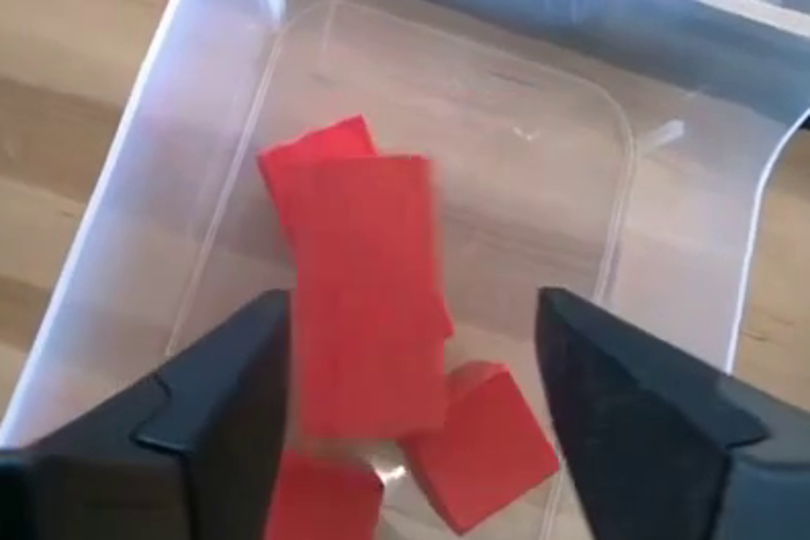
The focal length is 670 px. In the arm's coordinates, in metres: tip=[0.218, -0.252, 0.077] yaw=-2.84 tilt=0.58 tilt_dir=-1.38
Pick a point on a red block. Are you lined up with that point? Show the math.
Red block: pixel (367, 293)
Spot straight below the gripper: (370, 332)
Gap right in the picture ≈ -0.007 m
Gap up in the picture ≈ 0.005 m
Picture right, in the arm's axes = (cos(yaw), sin(yaw)) = (cos(-2.84), sin(-2.84)) = (-0.955, -0.297)
Picture up, in the arm's axes = (-sin(yaw), cos(yaw)) = (0.297, -0.955)
Move = gap right · picture right + gap up · picture up = -0.007 · (-0.955, -0.297) + 0.005 · (0.297, -0.955) = (0.008, -0.003) m
Goal = tip + move = (0.218, -0.252) + (0.008, -0.003) = (0.226, -0.255) m
Distance to move = √(0.008² + (-0.003)²) = 0.009 m
Lined up (within 0.02 m)? 0.009 < 0.02, so yes
